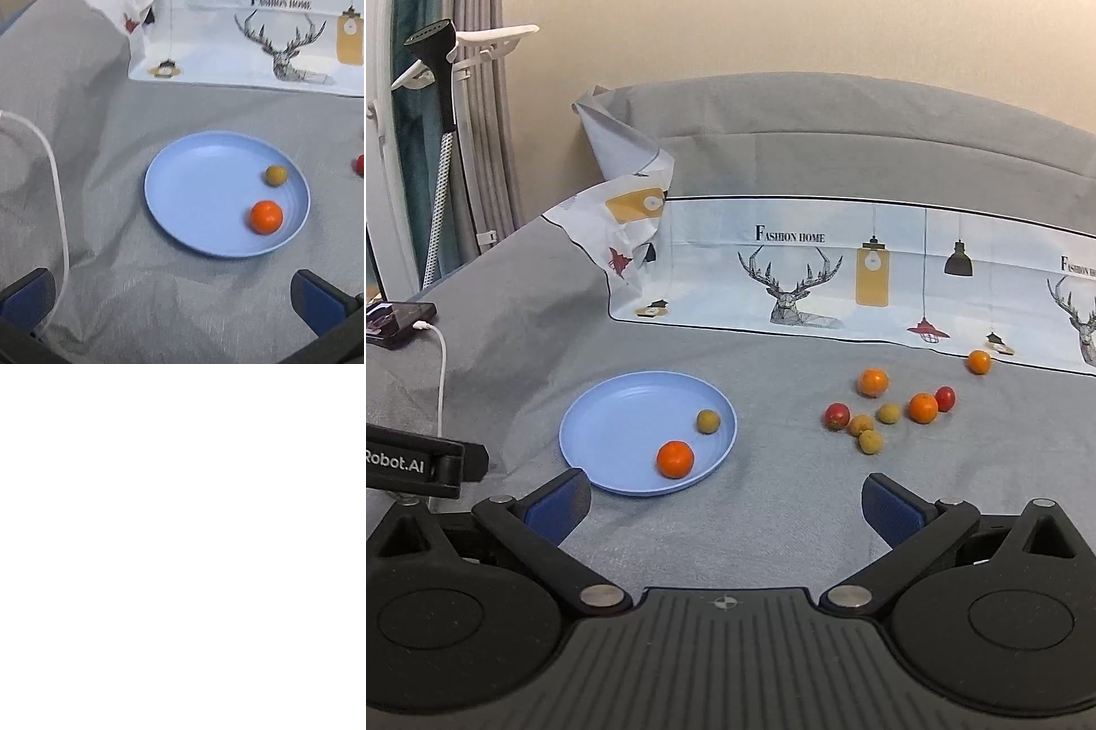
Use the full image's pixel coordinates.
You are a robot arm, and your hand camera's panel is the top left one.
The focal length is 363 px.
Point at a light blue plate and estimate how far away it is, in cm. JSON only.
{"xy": [186, 195], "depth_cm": 43.1}
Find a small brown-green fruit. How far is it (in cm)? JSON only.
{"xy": [276, 176], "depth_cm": 43.4}
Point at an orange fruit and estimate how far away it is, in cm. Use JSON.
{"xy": [266, 217], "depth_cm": 38.6}
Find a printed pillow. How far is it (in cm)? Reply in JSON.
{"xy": [332, 34], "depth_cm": 65.7}
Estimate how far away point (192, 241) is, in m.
0.384
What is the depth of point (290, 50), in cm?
68.3
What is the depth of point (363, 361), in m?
0.061
